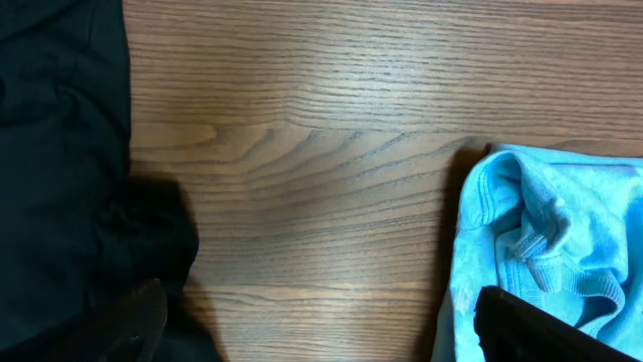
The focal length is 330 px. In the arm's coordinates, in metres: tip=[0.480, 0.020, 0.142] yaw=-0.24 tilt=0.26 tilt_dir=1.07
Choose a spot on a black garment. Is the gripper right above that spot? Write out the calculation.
Black garment: at (96, 231)
Spot straight below the gripper: (307, 186)
Offset right in the image ≈ -0.134 m
Offset up in the image ≈ -0.023 m
Image right, in the arm's axes = (cos(yaw), sin(yaw)) = (cos(-0.24), sin(-0.24)) = (0.971, -0.238)
Image up, in the arm's axes = (-sin(yaw), cos(yaw)) = (0.238, 0.971)
Move = offset right * image right + offset up * image up = -0.134 * (0.971, -0.238) + (-0.023) * (0.238, 0.971) = (-0.136, 0.010) m
New position = tip + move = (0.480, 0.020) + (-0.136, 0.010) = (0.344, 0.030) m
Distance to move = sqrt((-0.136)^2 + 0.010^2) = 0.136 m
Lined up (within 0.02 m)? 0.136 >= 0.02, so no
